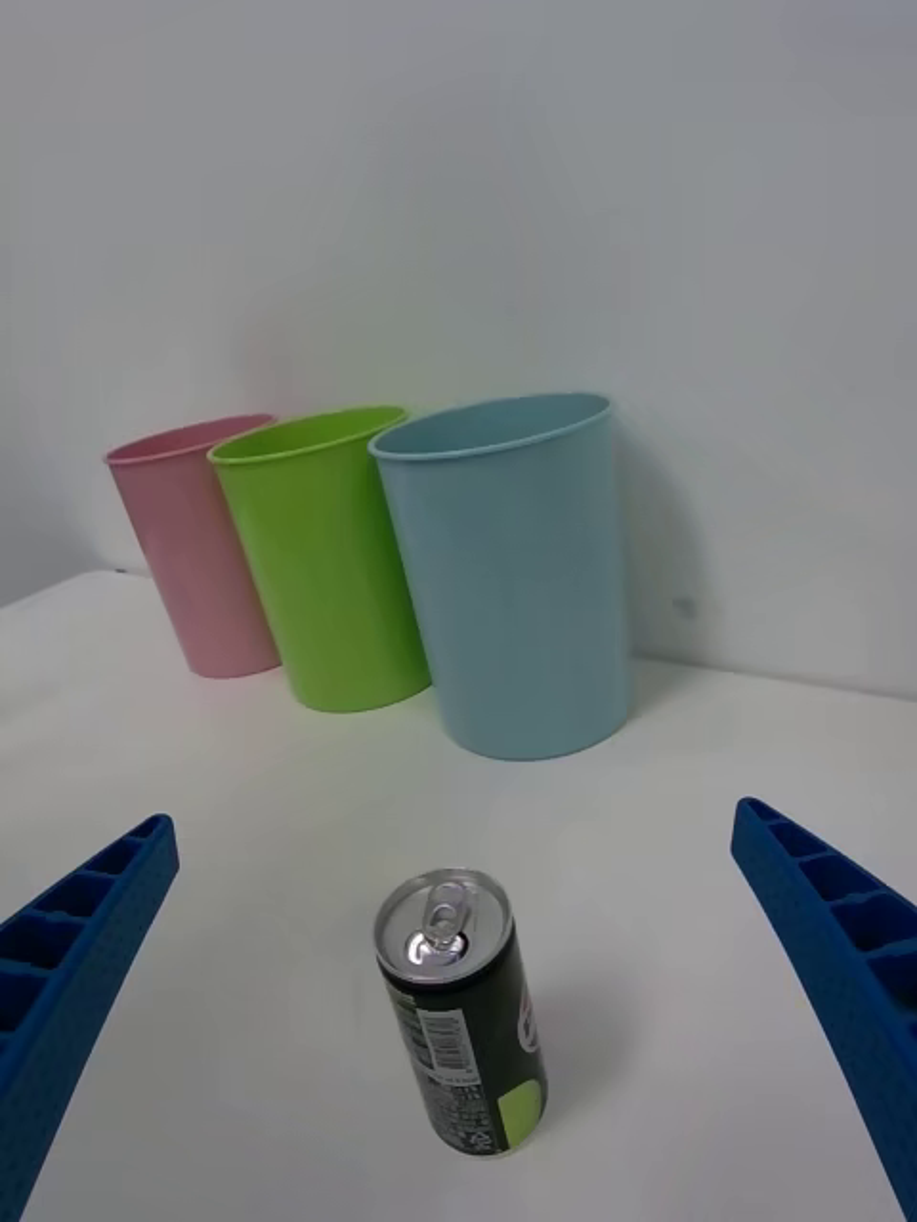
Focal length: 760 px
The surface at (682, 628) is 3.0cm above the table.
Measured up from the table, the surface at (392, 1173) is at 0.0cm.
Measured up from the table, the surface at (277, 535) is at 16.0cm.
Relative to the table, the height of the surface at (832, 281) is 27.1cm.
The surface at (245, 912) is 0.0cm above the table.
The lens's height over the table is 31.5cm.
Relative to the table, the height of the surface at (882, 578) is 8.5cm.
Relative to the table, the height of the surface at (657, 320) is 26.1cm.
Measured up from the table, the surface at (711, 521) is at 12.0cm.
